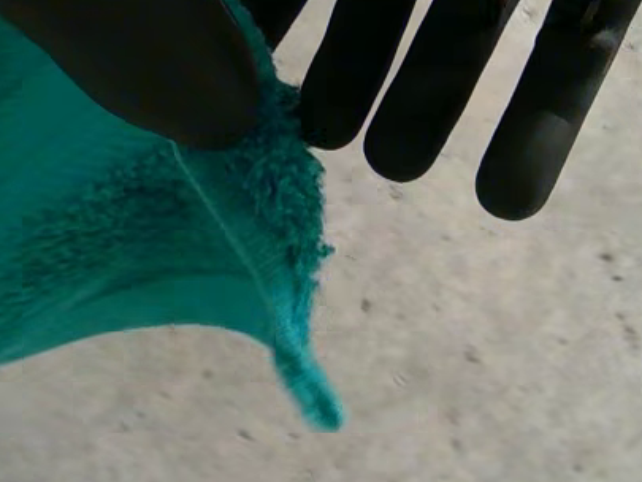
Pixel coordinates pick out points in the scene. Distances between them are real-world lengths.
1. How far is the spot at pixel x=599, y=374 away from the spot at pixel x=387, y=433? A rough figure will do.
approximately 8 inches
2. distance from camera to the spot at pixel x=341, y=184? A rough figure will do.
approximately 22 inches
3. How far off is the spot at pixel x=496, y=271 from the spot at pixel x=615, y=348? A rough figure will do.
approximately 5 inches
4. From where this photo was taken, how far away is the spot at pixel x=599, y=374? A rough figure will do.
approximately 23 inches
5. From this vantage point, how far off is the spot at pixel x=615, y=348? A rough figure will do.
approximately 23 inches
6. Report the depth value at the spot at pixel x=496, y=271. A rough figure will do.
approximately 22 inches
